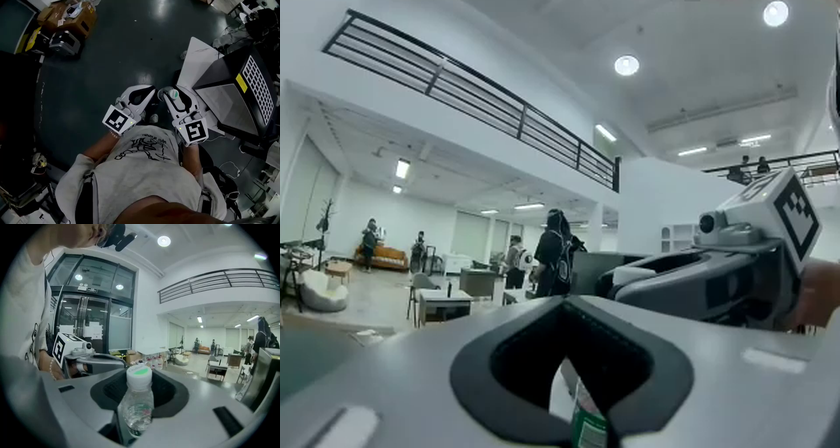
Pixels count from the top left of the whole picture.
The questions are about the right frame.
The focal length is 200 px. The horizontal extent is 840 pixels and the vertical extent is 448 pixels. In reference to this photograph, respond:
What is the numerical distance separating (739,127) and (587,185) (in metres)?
6.174

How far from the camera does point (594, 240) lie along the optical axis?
436.9 cm

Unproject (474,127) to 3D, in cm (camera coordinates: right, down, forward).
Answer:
(-118.5, -129.8, 244.2)

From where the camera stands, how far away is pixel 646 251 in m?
4.309

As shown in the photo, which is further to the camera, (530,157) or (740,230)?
(530,157)

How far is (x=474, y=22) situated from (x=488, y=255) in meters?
6.030

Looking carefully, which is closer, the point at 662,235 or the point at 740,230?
the point at 740,230

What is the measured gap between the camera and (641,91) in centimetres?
475.9

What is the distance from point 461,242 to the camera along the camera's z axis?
6.054 meters

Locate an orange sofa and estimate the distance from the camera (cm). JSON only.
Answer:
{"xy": [387, 258], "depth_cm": 545.8}

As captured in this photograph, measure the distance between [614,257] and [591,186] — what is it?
4014 millimetres

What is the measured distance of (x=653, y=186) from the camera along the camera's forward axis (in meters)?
4.482

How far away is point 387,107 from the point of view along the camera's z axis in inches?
63.87

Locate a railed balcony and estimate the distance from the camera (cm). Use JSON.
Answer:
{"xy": [479, 101], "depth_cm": 265.0}

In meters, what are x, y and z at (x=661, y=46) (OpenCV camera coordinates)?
(2.388, -4.108, 3.278)

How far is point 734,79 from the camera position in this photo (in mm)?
3479

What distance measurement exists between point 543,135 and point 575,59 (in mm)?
2497

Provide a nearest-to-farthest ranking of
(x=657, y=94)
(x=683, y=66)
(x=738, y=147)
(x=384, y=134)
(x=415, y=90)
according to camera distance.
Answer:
(x=415, y=90) → (x=384, y=134) → (x=683, y=66) → (x=657, y=94) → (x=738, y=147)

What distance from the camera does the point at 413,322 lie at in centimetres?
272.7
